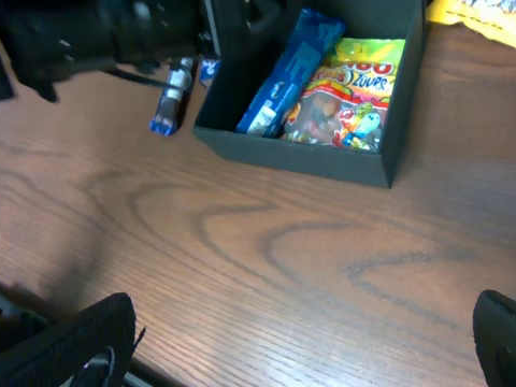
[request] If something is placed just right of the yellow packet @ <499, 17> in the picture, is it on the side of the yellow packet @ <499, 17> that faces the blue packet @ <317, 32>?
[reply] no
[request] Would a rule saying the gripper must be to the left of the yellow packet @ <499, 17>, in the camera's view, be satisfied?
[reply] yes
